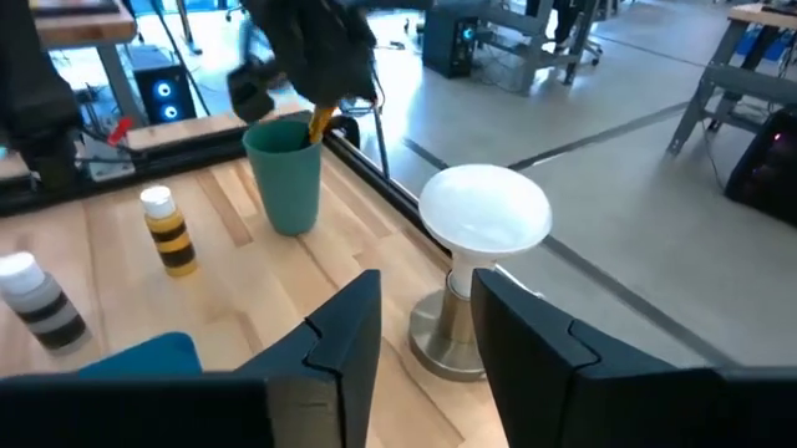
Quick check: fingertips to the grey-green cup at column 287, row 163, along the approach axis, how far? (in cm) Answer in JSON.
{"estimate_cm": 33.0}
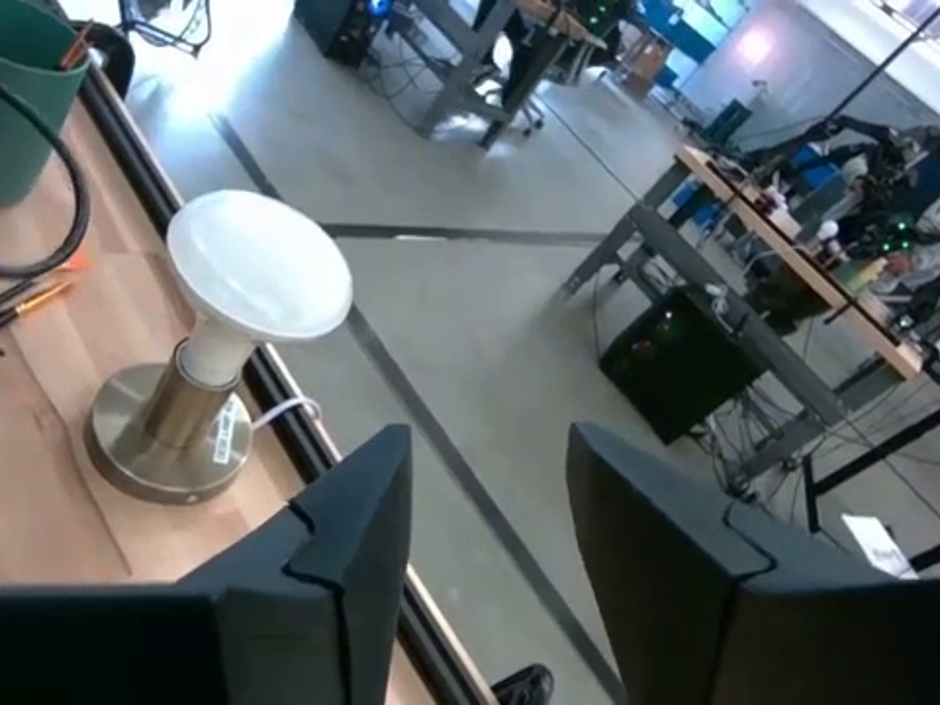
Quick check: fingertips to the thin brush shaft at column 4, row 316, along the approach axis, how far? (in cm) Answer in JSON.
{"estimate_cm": 28.0}
